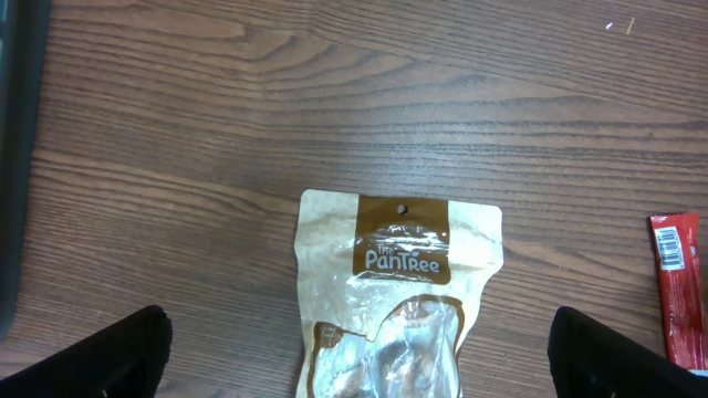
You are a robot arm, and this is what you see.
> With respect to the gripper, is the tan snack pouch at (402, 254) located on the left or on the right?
Right
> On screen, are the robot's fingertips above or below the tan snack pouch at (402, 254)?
Below
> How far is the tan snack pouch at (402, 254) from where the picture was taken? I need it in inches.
10.2 inches
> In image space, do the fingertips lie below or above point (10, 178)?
Below
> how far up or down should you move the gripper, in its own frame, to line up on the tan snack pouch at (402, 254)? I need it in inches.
3.1 inches down
